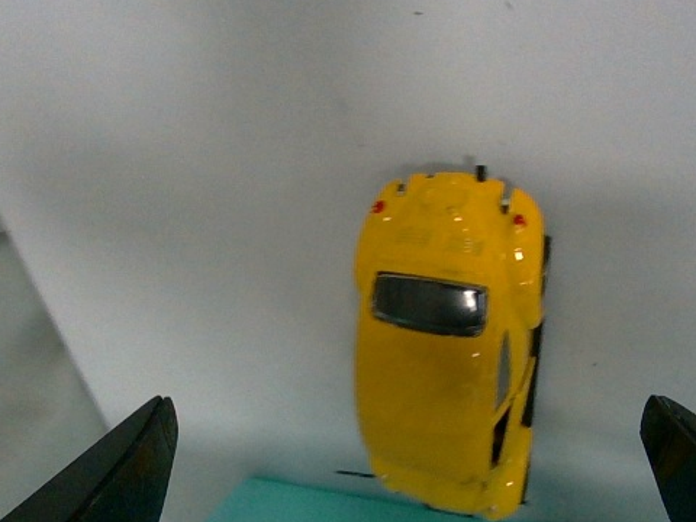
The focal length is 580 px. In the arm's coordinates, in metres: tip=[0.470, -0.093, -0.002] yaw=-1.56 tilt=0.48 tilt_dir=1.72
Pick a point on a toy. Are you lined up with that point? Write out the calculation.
Toy: at (450, 344)
Spot straight below the gripper: (451, 313)
Gap right in the picture ~ 0.001 m
Gap up in the picture ~ -0.007 m
Picture right, in the arm's axes = (cos(yaw), sin(yaw)) = (cos(-1.56), sin(-1.56)) = (0.011, -1.000)
Picture up, in the arm's axes = (-sin(yaw), cos(yaw)) = (1.000, 0.011)
Move = gap right * picture right + gap up * picture up = 0.001 * (0.011, -1.000) + (-0.007) * (1.000, 0.011) = (-0.007, -0.001) m
Target = tip + move = (0.470, -0.093) + (-0.007, -0.001) = (0.463, -0.094) m
Distance to move = sqrt((-0.007)**2 + (-0.001)**2) = 0.007 m
Lined up (within 0.02 m)? 0.007 < 0.02, so yes
